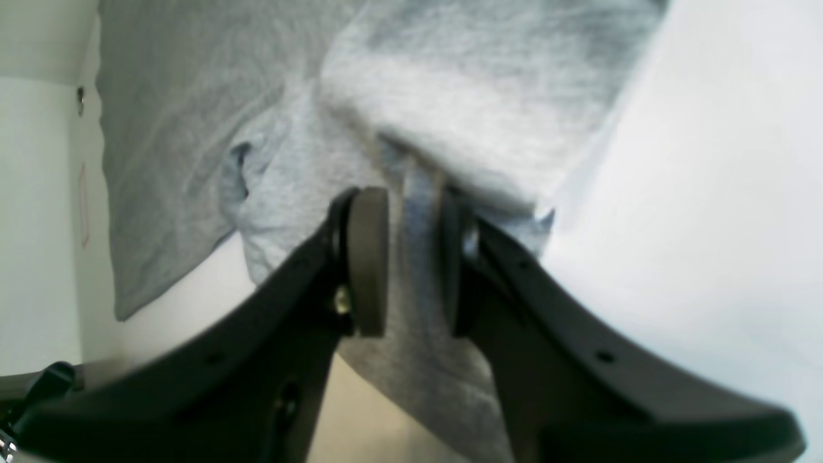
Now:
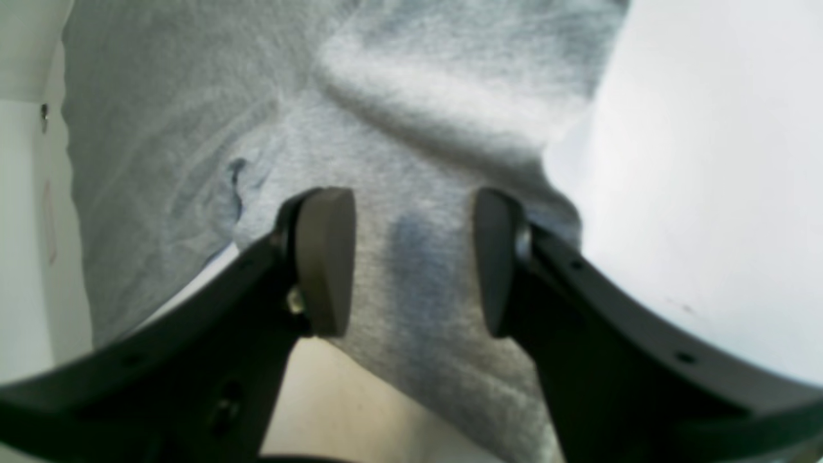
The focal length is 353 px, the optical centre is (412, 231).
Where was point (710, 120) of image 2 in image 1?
out of view
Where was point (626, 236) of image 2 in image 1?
[814, 235]
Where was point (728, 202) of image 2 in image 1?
out of view
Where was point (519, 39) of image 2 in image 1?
moved
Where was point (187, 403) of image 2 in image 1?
on the gripper
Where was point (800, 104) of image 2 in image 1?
out of view
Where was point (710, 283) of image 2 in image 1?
out of view
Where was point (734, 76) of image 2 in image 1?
out of view
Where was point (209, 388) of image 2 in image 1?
on the gripper
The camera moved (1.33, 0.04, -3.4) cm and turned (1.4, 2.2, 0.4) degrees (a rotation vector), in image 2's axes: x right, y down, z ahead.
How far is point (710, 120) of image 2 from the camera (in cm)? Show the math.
Same point in image 1: out of view, so can't triangulate
Estimated depth: about 9.3 cm
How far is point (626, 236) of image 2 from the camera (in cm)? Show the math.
Same point in image 1: (814, 235)
Lens distortion: too large to triangulate
Estimated depth: about 10.6 cm
